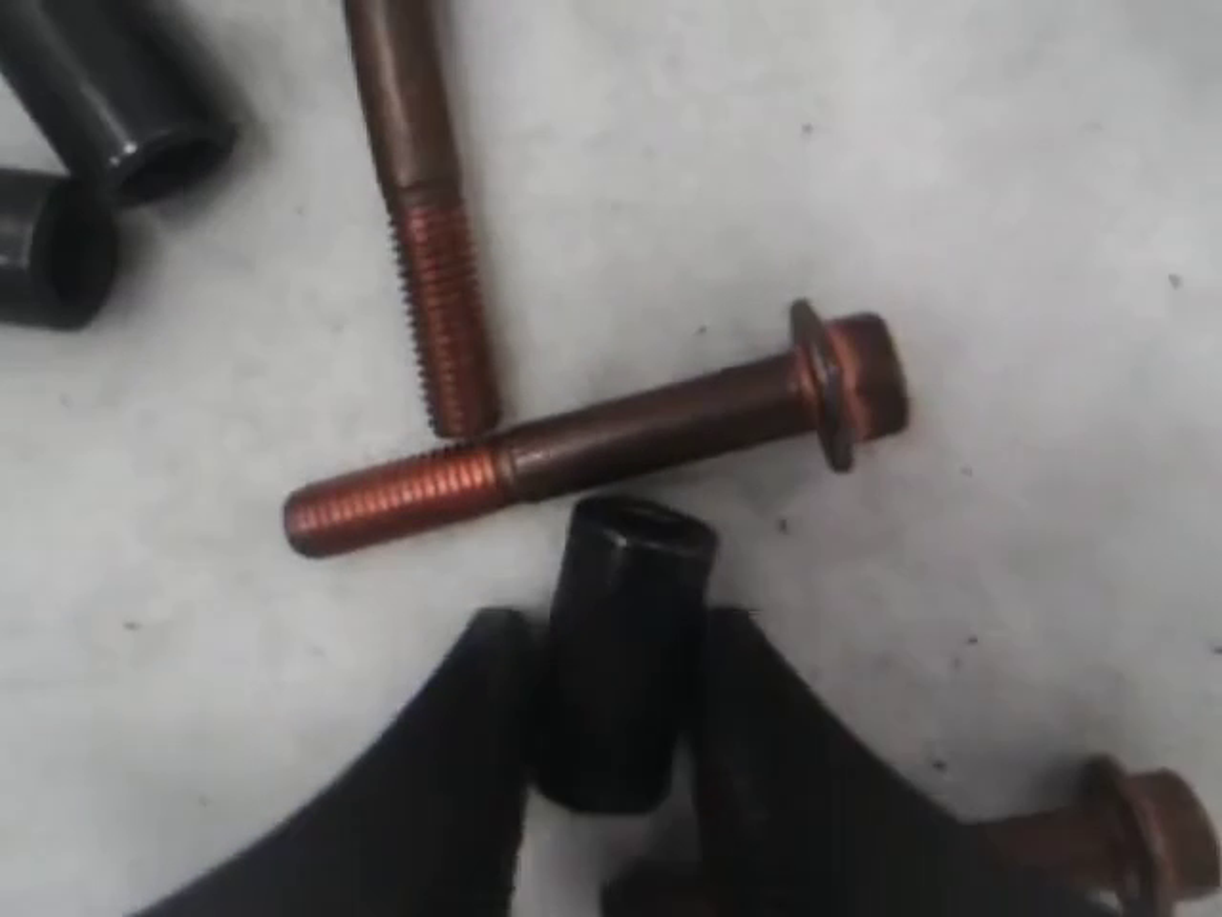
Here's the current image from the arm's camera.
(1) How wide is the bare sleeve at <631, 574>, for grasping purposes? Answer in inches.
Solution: Around 0.7 inches
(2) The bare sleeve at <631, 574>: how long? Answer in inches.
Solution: Around 1.4 inches
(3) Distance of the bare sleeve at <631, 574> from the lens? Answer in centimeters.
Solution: Around 10.2 centimeters
